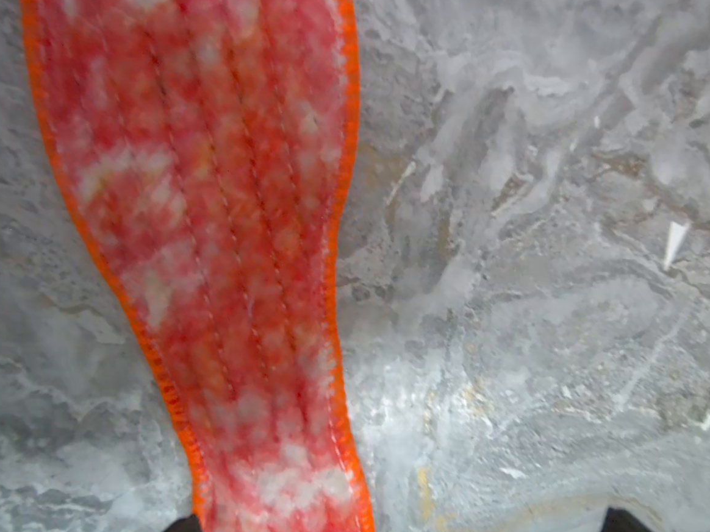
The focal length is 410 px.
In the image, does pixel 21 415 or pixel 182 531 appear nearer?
pixel 182 531

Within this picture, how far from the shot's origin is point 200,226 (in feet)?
0.373

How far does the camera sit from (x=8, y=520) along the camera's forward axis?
0.119 metres

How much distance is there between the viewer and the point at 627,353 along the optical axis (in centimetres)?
15.8

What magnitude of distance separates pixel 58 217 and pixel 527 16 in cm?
14.2

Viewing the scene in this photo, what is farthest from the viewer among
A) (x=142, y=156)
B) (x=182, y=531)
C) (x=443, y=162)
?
(x=443, y=162)

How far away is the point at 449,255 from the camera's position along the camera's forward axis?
0.135 m

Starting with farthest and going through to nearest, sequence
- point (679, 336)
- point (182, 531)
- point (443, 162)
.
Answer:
point (679, 336) > point (443, 162) > point (182, 531)

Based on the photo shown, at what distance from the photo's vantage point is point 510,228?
0.455ft

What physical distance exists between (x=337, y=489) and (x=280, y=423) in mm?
31

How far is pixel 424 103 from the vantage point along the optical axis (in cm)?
12.6

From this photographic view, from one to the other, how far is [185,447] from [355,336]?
0.189 ft

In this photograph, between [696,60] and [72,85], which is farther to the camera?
[696,60]

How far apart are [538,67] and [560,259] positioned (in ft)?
0.202

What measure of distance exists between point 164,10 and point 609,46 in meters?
0.134

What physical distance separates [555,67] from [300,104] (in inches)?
3.34

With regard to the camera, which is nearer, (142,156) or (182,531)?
(182,531)

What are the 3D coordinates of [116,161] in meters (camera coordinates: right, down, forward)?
(-0.057, -0.023, 0.109)

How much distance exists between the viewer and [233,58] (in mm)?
110

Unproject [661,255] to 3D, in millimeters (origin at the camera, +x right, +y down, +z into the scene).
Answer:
(125, -4, 154)

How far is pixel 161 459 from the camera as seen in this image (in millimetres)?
126

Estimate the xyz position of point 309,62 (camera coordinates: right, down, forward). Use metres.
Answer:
(-0.011, -0.049, 0.114)

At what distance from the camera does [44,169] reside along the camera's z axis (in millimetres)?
109
